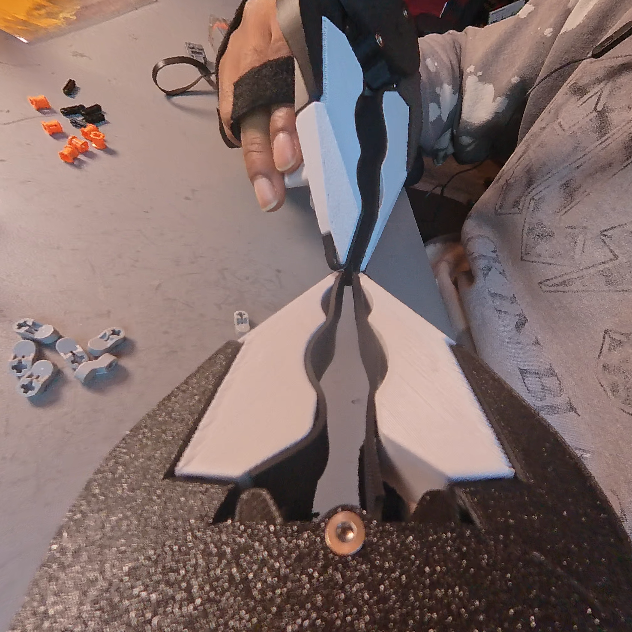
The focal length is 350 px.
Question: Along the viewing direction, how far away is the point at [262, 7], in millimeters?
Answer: I'd estimate 170 millimeters.

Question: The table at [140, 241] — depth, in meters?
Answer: Somewhere near 0.216 meters.

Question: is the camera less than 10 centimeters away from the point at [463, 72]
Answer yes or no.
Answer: no

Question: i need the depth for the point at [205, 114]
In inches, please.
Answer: I'd estimate 11.9 inches.

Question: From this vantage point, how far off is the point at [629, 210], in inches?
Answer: Around 6.8 inches.

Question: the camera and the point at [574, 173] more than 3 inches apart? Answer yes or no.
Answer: yes

